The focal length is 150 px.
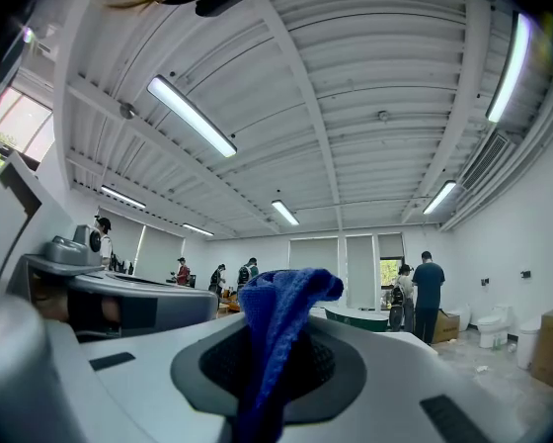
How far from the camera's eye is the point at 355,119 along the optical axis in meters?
1.514

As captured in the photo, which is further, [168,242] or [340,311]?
[168,242]

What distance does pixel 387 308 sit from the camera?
311.8 centimetres

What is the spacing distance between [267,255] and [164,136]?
4.050 m

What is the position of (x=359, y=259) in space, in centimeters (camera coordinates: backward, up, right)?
(-386.6, -103.0, 237.4)

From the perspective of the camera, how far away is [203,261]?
5598mm

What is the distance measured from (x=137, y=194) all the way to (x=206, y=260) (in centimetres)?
355.6

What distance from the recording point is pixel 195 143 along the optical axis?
1.936 meters

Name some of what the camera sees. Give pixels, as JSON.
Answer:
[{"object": "cloth", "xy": [281, 304]}]

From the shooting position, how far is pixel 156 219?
440.8 cm

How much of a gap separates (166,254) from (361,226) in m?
6.447

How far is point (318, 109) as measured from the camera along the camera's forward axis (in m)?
1.362

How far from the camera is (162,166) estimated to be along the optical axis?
7.558ft

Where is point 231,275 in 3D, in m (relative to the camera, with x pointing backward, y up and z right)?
(-4.866, -1.853, -1.565)

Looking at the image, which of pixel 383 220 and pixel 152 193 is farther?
pixel 383 220

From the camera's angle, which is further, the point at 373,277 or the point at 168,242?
the point at 168,242

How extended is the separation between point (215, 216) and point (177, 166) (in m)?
2.155

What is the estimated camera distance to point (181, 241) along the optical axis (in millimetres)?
5085
